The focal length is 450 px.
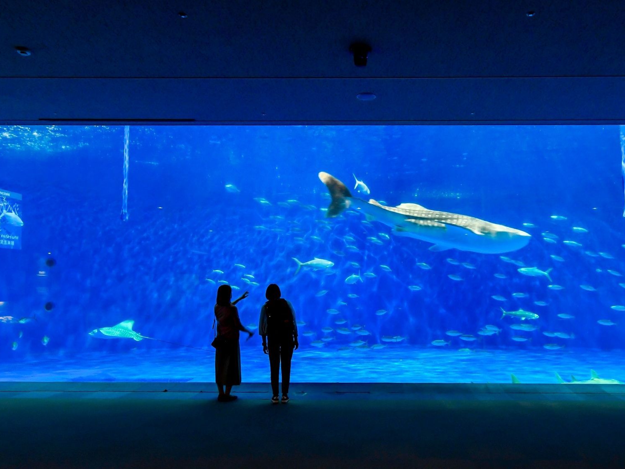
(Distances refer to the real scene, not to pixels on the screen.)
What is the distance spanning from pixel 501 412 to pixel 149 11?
395 cm

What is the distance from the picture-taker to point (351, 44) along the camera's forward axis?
3424mm

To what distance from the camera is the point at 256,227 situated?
74.0ft

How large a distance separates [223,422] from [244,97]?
305 cm

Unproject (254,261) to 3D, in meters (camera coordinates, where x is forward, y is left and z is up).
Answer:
(21.43, 2.69, -1.25)

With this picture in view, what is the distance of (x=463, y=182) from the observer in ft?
80.6

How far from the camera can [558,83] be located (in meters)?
3.96

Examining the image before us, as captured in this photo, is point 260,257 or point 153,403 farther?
point 260,257

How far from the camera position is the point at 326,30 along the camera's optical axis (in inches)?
128

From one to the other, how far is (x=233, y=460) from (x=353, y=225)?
1789cm

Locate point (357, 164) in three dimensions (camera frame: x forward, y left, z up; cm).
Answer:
(2481, -253, 388)

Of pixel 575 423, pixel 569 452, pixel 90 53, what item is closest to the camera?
pixel 569 452

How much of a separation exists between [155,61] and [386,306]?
17.0 m

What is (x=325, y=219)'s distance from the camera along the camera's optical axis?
22043 mm

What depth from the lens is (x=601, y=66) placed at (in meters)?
3.58

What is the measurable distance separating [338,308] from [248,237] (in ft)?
18.6

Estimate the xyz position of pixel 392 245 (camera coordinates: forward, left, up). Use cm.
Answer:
(2037, -367, -50)

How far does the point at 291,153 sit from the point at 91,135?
9.53 metres

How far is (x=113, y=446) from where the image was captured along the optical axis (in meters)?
2.96

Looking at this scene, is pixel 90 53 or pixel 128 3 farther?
pixel 90 53

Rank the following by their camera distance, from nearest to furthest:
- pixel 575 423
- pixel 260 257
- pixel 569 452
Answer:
pixel 569 452 < pixel 575 423 < pixel 260 257

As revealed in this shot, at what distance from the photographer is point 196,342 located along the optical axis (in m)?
19.5

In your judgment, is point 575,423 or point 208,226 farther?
point 208,226
